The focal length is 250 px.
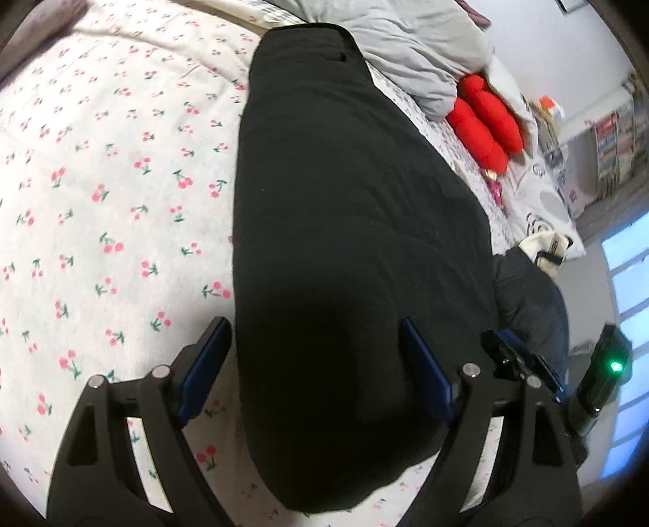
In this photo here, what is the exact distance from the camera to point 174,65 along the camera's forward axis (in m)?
0.18

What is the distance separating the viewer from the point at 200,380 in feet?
0.25

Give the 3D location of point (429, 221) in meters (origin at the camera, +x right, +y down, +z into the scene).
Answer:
(0.080, -0.024, 0.159)

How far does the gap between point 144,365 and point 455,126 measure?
928 millimetres

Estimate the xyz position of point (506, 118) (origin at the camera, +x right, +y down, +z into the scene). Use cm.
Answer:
(65.5, -46.6, 55.9)

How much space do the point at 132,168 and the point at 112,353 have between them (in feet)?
0.42

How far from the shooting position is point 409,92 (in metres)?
0.51

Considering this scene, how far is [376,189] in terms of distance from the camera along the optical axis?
13.5 centimetres

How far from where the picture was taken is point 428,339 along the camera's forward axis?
8.7 centimetres

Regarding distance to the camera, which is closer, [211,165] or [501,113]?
[211,165]

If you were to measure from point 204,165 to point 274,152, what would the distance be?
0.241 ft

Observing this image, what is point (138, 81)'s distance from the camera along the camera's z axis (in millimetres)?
155

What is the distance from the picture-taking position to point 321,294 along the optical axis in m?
0.11

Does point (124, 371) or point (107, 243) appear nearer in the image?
point (124, 371)

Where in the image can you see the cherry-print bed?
(101, 182)

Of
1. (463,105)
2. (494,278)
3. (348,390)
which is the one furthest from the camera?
(463,105)

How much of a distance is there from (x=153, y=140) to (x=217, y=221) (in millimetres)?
93

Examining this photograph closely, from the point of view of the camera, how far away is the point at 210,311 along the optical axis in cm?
14.0
